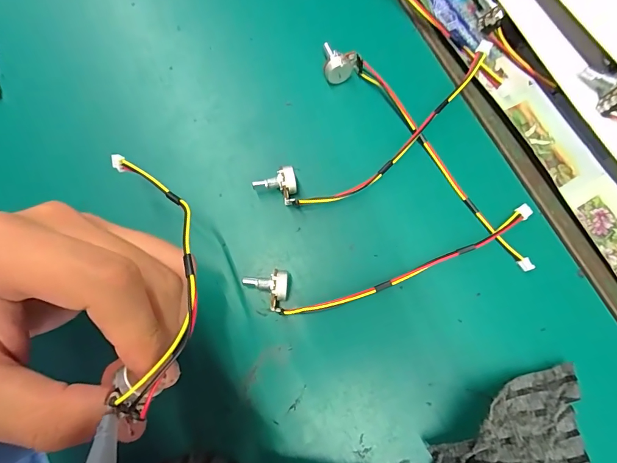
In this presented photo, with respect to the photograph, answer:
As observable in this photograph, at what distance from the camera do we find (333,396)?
0.199 metres

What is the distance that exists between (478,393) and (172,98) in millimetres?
248

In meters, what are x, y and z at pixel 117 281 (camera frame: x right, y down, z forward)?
(-0.060, 0.016, 0.116)

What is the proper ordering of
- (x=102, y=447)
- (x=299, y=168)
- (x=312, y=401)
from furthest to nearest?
(x=299, y=168)
(x=312, y=401)
(x=102, y=447)

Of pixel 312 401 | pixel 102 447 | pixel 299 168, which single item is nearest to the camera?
pixel 102 447

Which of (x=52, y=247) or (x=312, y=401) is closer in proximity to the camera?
(x=52, y=247)

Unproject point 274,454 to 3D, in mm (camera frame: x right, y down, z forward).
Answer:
(-18, 116, 193)

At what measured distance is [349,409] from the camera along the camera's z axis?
0.649ft

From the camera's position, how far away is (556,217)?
214 mm

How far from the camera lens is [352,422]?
0.196 meters

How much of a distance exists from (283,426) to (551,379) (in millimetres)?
139

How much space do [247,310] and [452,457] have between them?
0.124 meters

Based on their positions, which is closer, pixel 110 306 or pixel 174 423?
pixel 110 306

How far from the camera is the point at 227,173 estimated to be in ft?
0.741

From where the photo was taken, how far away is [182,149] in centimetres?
22.9

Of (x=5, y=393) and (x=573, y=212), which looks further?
(x=573, y=212)

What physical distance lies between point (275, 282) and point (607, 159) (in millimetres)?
209

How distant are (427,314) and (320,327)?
6.0 cm

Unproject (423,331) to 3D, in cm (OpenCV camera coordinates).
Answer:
(6.4, 5.6, 20.6)

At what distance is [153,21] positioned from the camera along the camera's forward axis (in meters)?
0.249

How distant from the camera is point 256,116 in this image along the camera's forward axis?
0.234 m

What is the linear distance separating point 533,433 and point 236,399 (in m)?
0.151

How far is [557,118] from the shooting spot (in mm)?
225
